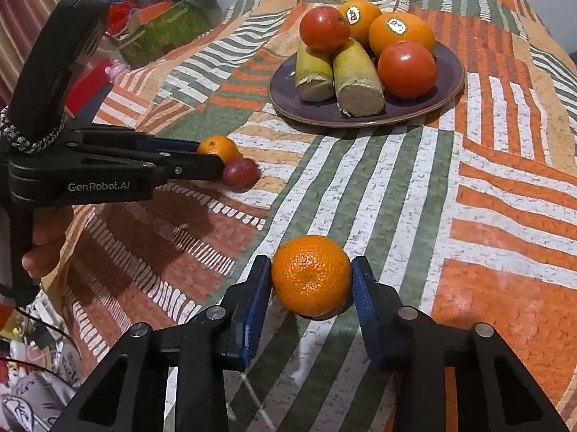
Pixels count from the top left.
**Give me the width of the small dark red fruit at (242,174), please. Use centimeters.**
2.6 cm or so.

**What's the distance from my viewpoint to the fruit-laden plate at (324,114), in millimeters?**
Around 212 mm.

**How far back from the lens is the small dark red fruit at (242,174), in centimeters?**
17.9 cm, roughly.

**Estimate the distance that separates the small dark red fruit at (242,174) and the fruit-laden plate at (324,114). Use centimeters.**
~8.7 cm

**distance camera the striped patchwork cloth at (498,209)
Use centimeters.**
12.9 cm.

